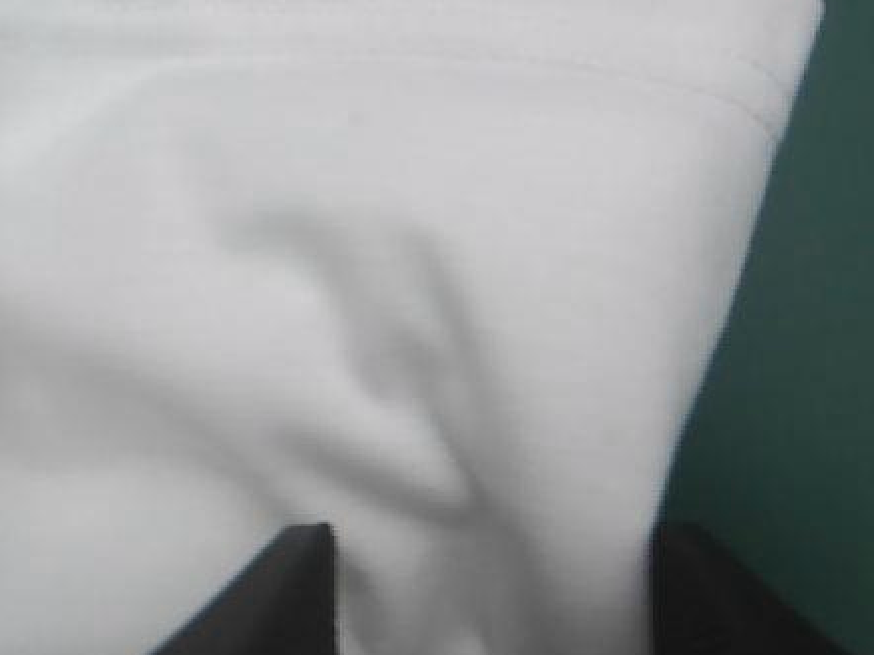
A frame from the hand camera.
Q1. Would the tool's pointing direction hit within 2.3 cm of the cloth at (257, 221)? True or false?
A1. False

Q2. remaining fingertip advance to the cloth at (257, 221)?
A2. Roughly 5.1 cm ahead of the tips.

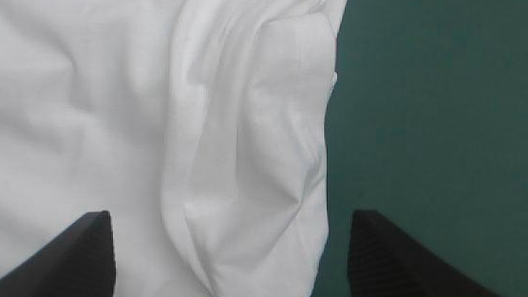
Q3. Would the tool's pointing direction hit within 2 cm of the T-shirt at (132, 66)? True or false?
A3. False

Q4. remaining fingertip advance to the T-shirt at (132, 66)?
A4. Roughly 16.5 cm ahead of the tips.

